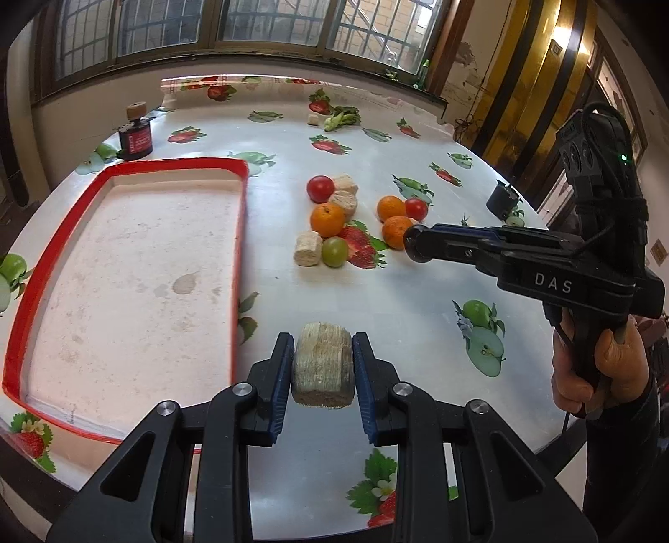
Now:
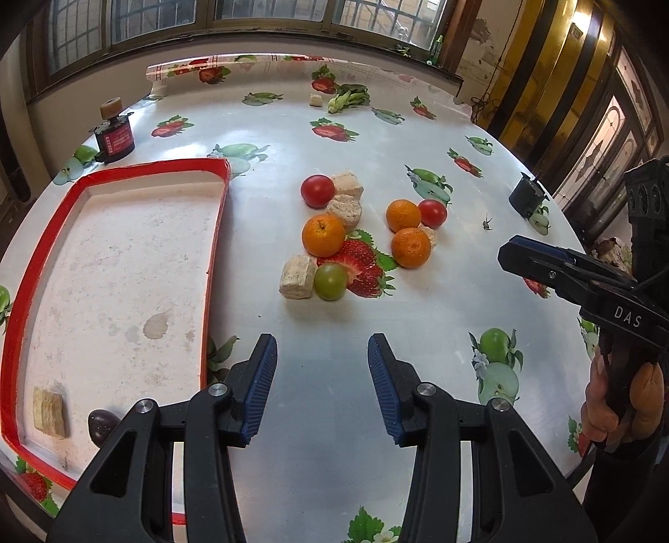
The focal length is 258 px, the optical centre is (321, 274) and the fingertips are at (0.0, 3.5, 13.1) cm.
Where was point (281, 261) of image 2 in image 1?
[293, 237]
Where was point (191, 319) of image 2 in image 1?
[217, 279]
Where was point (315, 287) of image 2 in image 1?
[323, 257]
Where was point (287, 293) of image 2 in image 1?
[300, 259]
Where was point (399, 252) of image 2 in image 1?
[389, 234]
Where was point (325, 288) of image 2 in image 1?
[331, 257]
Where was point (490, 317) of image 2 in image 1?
[470, 292]
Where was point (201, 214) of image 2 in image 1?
[222, 203]
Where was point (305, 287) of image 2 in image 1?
[315, 253]
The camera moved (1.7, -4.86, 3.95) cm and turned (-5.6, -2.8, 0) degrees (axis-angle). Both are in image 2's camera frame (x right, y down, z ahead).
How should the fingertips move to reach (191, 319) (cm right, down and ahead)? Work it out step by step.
Match in image 1: (217, 279)
Lens distortion: too large to triangulate
Estimated depth ≈ 16.6 cm
Right of the camera ≈ -9.3 cm
Down from the camera ≈ 3.3 cm
Offset = (right, down, depth) - fingertips = (-9.3, 3.3, 16.6) - (0.0, 3.5, 13.1) = (-9.3, -0.2, 3.5) cm
Would the fingertips close on that exact spot? no
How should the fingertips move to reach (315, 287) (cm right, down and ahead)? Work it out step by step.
Match in image 1: (323, 257)
Lens distortion: small
With the camera's turn undone = (323, 257) rotated by (5.6, 2.8, 0) degrees = (336, 231)
Shift in y = 231 - 287 = -56 px
Pixels from centre = 231 - 274 = -43 px
Depth = (focal length * move down - pixels from centre * move ahead) / shift = (258 * (-4.86) - (-43) * 3.95) / (-56) = (-1253.88 - (-169.85)) / (-56) = -1084.03 / (-56) = 19.4 cm
Right of the camera = (x - centre x) * depth / focal length = (315 - 321) * 19.4 / 258 = -0.5 cm
Down from the camera = (y - centre y) * depth / focal length = (287 - 274) * 19.4 / 258 = 1.0 cm
Offset = (right, down, depth) - fingertips = (-0.5, 1.0, 19.4) - (0.0, 3.5, 13.1) = (-0.5, -2.5, 6.3) cm
Would the fingertips close on that exact spot? no
